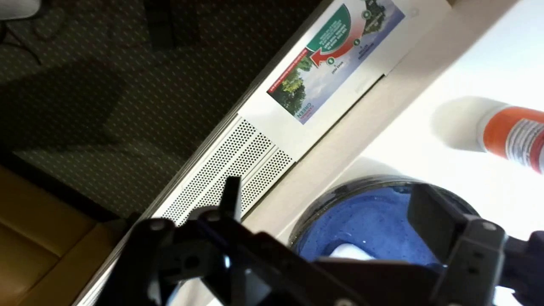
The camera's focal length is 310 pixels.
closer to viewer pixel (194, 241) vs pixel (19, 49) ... pixel (194, 241)
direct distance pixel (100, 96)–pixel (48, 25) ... 26.7 centimetres
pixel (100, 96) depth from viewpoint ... 109.6 centimetres
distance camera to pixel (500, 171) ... 31.6 centimetres
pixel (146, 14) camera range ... 97.5 centimetres
